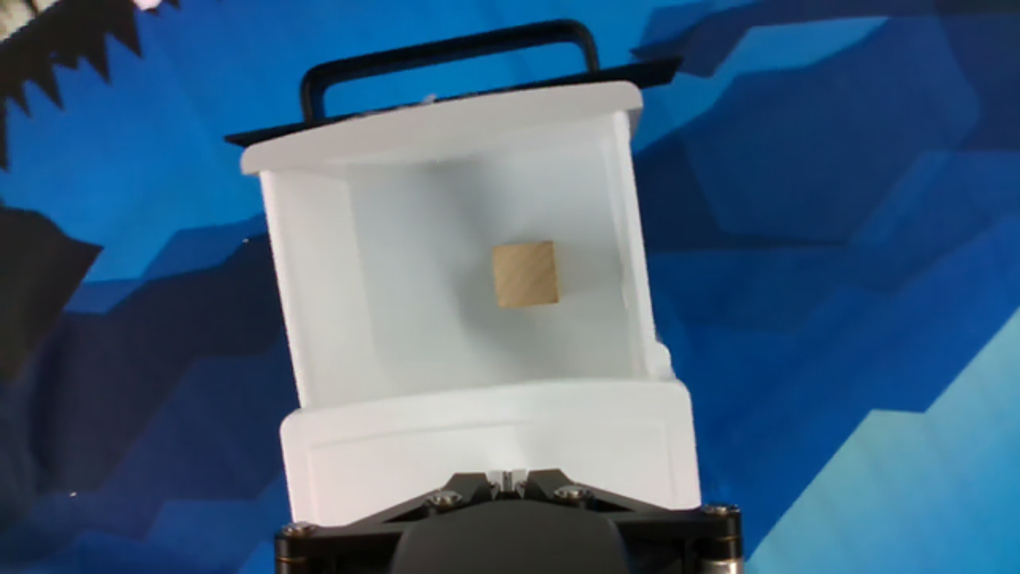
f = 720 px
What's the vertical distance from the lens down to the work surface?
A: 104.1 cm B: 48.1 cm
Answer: B
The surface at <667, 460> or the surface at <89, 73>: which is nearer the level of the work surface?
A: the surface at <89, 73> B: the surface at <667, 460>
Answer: A
